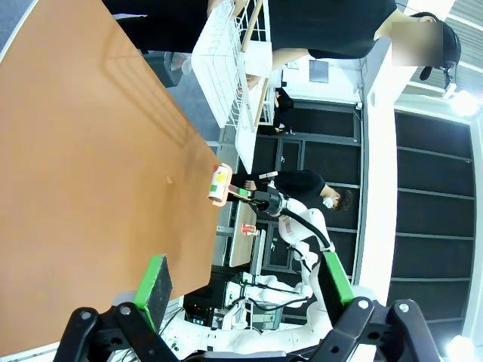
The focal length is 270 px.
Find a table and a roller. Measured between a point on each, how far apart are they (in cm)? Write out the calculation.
Table: pixel (84, 165), depth ~ 41.8 cm
Roller: pixel (219, 185), depth ~ 82.1 cm
Gap in the image plane ~ 21.0 cm
Depth gap = 82.1 - 41.8 = 40.3 cm
Total distance = sqrt(gap in the image plane**2 + depth gap**2) = sqrt(21.0**2 + 40.3**2) = 45.4 cm
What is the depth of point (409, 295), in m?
2.854
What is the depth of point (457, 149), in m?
3.106
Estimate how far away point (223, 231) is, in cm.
208.0
